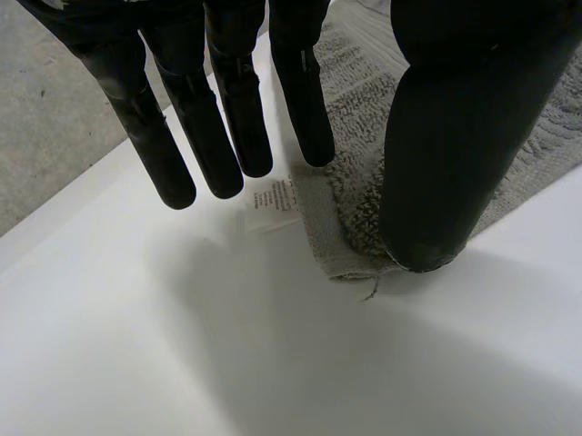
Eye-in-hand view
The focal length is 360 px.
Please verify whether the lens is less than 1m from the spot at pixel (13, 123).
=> yes
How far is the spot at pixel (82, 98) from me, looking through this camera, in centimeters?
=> 46.3cm
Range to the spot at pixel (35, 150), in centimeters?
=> 44.5cm
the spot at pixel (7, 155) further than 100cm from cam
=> no
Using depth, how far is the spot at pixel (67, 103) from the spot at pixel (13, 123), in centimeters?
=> 6.5cm
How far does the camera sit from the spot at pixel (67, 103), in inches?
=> 17.9in
